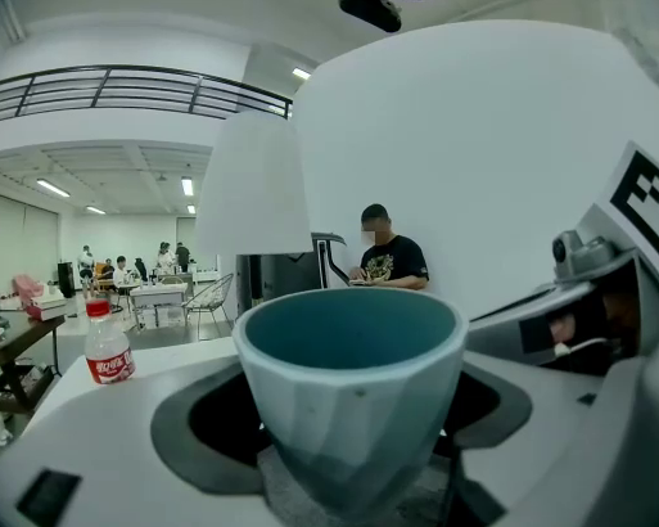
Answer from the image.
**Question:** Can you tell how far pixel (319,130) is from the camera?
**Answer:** approx. 211.3 centimeters

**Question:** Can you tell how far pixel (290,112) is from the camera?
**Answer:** approx. 280.0 centimeters

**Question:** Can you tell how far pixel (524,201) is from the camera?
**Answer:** approx. 69.3 centimeters

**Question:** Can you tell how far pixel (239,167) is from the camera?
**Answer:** approx. 17.6 centimeters

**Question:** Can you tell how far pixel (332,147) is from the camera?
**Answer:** approx. 191.6 centimeters

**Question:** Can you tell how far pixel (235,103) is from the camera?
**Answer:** approx. 236.1 centimeters

